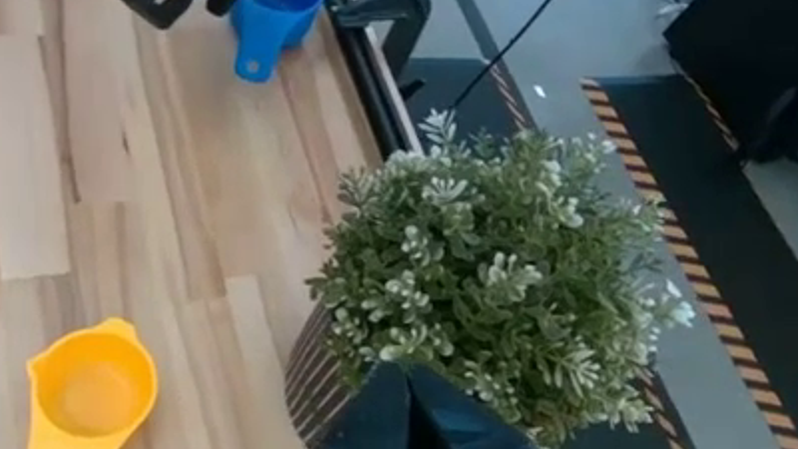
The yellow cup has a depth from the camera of 38.0 cm.
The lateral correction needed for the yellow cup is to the left.
